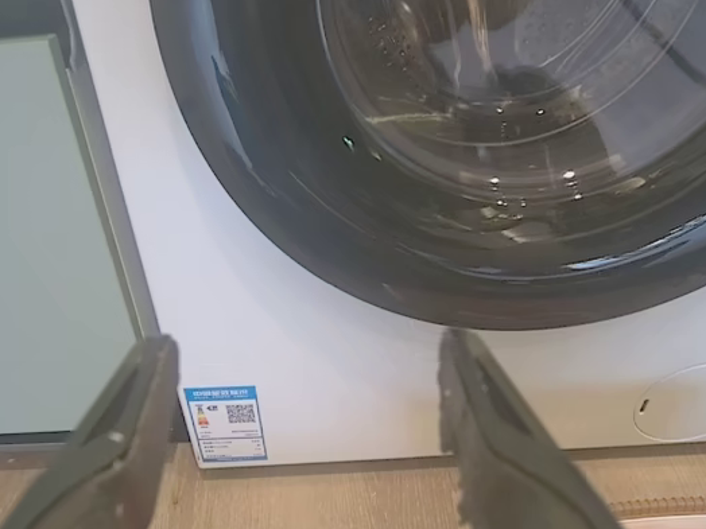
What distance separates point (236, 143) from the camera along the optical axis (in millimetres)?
423

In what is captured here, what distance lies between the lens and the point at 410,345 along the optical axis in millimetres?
570

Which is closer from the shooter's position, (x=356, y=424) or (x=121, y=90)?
(x=121, y=90)

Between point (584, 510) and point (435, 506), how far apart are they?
2.050 feet

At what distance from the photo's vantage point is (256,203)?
446mm

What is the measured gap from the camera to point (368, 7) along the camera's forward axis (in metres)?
0.429

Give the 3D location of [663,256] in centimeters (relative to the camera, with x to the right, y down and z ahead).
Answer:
(22.2, -0.6, 48.4)

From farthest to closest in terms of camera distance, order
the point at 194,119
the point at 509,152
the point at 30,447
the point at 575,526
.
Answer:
the point at 30,447 > the point at 509,152 > the point at 194,119 > the point at 575,526

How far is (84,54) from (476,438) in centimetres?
41.4

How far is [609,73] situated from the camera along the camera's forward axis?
0.467 metres

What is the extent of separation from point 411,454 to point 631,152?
0.357 meters

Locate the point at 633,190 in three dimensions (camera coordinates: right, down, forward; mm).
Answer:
(196, -52, 472)

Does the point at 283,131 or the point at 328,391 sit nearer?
the point at 283,131

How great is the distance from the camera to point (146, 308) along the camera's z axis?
54.6 cm

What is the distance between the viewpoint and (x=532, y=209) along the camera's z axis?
480mm

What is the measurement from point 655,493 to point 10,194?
2.120ft

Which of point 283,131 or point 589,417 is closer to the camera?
point 283,131

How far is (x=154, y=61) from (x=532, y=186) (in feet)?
0.896

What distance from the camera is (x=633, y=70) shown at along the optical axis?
46.6cm

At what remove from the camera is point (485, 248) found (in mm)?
482

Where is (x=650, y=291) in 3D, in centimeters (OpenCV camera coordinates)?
(21.7, 2.0, 49.4)

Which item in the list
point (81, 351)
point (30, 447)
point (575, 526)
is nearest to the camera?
point (575, 526)
